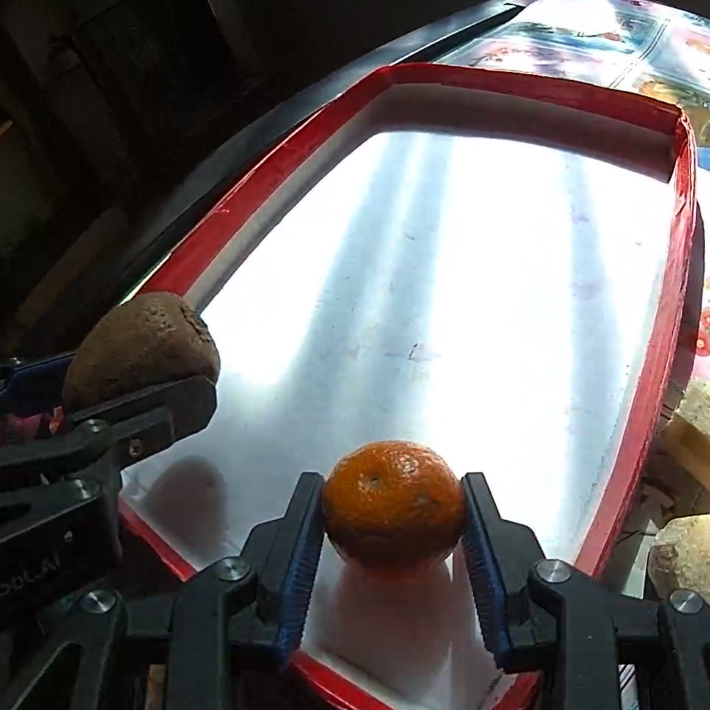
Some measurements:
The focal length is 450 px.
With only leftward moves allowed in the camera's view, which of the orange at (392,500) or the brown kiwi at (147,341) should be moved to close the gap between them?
the orange
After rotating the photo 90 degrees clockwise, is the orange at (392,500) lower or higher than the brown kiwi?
lower
